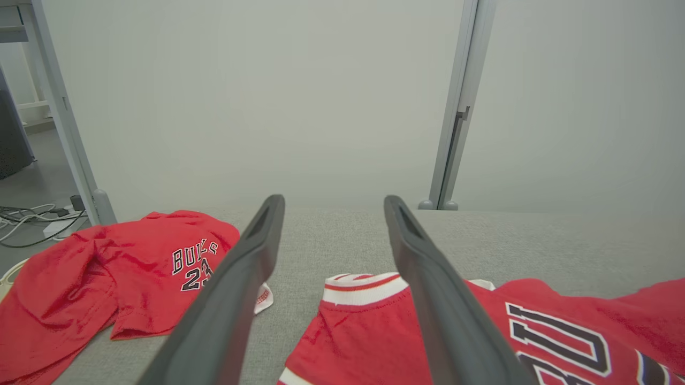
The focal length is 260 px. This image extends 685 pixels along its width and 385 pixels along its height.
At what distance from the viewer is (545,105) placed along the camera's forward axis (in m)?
0.628

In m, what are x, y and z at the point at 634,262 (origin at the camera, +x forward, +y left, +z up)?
(0.313, -0.372, -0.099)

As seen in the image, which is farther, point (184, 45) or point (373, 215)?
point (184, 45)

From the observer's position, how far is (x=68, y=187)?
47.99 inches

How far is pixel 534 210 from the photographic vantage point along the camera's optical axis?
74.4cm

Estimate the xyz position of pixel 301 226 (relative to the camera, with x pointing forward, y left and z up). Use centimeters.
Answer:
(38.2, 5.9, -6.1)

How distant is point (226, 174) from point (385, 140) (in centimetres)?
43.8

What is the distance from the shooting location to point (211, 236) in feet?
1.020

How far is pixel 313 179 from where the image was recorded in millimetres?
718

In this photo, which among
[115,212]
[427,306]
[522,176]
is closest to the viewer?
[427,306]

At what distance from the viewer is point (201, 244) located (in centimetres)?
30.0

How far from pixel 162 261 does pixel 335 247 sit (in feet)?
0.635

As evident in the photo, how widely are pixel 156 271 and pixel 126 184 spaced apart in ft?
2.073

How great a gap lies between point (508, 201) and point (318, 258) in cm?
65.9

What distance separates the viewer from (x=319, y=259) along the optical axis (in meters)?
0.311

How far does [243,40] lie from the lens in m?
0.585

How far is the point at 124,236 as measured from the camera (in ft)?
1.002

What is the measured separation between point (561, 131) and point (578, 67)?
154 mm

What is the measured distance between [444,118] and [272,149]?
17.54 inches

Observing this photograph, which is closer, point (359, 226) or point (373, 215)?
point (359, 226)

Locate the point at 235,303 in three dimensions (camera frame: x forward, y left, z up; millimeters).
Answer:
(63, 26, -29)

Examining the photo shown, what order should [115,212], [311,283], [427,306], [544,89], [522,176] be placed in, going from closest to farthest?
[427,306]
[311,283]
[544,89]
[522,176]
[115,212]

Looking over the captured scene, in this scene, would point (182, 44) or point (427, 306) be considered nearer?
point (427, 306)
